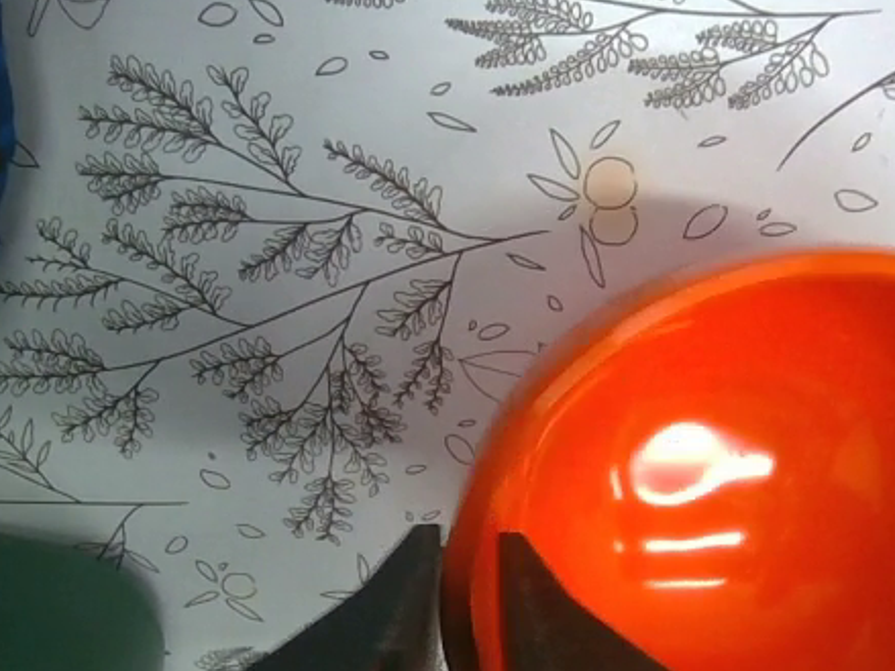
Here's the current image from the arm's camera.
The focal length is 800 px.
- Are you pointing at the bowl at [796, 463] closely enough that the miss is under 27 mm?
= No.
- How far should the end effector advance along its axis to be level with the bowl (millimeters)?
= 15
